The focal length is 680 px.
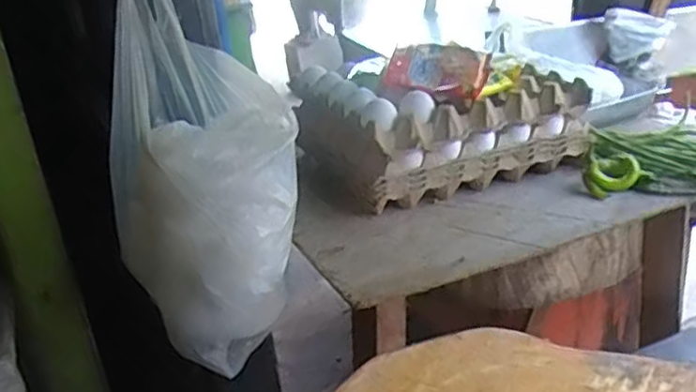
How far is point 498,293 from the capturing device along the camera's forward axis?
0.792 metres

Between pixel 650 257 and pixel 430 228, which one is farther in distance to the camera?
pixel 650 257

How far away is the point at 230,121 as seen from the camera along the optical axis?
2.451 feet

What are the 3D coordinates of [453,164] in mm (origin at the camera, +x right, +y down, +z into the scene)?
(120, -36, 775)

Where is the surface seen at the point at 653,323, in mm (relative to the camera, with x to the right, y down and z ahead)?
(391, 163, 870)

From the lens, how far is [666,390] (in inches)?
21.79

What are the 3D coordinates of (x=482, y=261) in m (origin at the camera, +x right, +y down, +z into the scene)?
(0.131, 0.063, 0.662)

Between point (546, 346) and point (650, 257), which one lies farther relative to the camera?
point (650, 257)

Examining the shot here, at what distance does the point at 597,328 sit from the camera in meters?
1.585

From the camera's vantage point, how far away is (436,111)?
30.13 inches

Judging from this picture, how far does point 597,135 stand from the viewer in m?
0.870

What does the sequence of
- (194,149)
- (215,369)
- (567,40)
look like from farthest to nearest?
1. (567,40)
2. (215,369)
3. (194,149)

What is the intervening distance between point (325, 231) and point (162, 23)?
0.302 metres

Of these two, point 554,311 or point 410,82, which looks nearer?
point 410,82

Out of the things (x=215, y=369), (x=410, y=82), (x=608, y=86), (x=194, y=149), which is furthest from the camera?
(x=608, y=86)

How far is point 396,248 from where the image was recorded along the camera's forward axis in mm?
705

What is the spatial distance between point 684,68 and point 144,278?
1.036m

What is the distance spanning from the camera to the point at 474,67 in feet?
2.687

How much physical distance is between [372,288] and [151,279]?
0.254 m

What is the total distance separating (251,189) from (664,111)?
2.605ft

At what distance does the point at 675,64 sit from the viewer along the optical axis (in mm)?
1245

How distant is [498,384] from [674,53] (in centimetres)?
90.9

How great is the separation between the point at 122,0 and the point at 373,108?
0.297 metres
